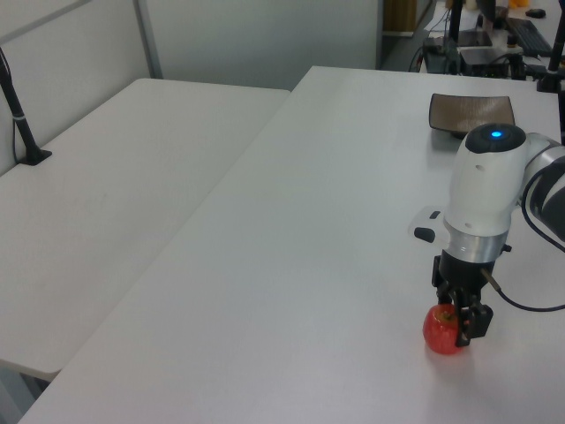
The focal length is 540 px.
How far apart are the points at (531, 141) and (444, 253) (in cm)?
19.7
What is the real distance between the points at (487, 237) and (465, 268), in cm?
6.6
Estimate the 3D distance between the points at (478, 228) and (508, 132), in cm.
12.9
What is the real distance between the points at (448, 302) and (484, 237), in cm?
21.5
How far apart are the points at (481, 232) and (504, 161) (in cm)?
10.7
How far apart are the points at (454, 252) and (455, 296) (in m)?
0.094
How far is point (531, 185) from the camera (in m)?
0.694
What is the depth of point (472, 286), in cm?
77.5
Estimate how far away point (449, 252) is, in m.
0.756
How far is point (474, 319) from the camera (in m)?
0.772
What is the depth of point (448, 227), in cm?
74.1
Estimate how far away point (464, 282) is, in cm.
77.2
